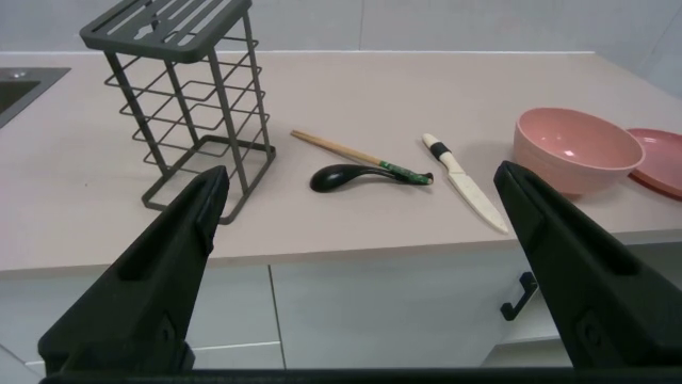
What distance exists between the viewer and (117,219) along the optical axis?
1.307 ft

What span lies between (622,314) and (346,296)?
400 mm

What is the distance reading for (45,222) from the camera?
39.1 centimetres

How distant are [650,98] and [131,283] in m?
0.960

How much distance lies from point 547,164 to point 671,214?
18.5cm

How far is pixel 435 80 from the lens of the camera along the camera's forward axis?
0.724 metres

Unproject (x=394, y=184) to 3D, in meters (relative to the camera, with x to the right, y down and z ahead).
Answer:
(0.073, -0.016, 0.460)

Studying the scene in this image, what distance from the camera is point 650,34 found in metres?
0.897

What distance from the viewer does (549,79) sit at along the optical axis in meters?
0.764

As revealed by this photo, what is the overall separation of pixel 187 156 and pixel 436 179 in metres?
0.343

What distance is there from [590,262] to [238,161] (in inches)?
13.49

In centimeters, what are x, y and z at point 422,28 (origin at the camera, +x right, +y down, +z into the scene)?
(19.5, -39.4, 81.5)

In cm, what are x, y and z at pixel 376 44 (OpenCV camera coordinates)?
(8.9, -36.1, 82.8)

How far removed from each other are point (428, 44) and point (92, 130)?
0.725 m

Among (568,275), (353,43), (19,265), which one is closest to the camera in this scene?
(568,275)

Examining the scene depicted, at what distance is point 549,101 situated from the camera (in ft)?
2.207

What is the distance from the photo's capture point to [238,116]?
1.900ft

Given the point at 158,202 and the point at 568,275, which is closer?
the point at 568,275

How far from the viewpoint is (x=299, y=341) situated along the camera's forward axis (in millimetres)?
529

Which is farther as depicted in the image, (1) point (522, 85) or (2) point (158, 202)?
(1) point (522, 85)

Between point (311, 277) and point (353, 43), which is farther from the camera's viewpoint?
point (353, 43)

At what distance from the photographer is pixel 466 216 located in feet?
1.381

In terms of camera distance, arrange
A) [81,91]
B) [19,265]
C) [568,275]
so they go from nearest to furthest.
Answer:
1. [568,275]
2. [19,265]
3. [81,91]
